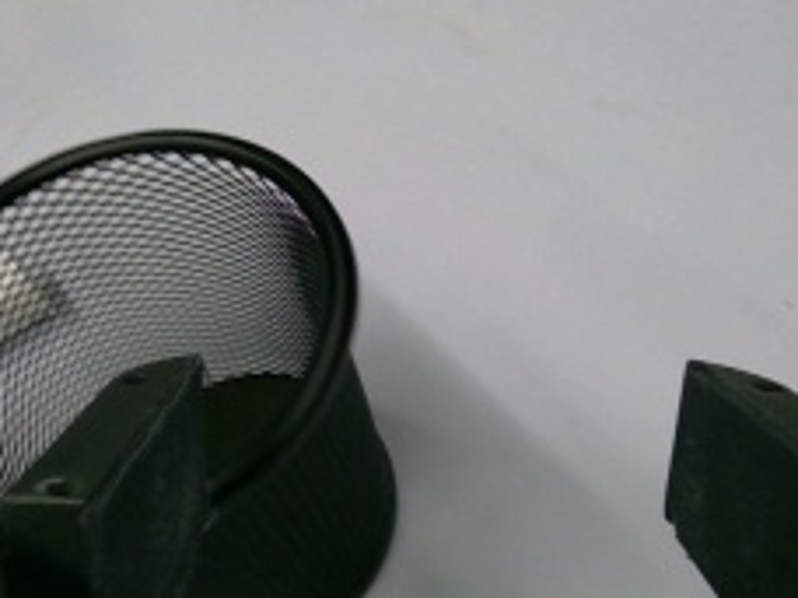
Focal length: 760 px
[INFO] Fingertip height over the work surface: 105 mm
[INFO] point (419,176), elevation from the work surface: 0 mm
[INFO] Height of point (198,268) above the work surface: 59 mm
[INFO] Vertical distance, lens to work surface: 204 mm
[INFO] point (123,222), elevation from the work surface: 79 mm
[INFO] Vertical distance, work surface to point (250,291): 48 mm
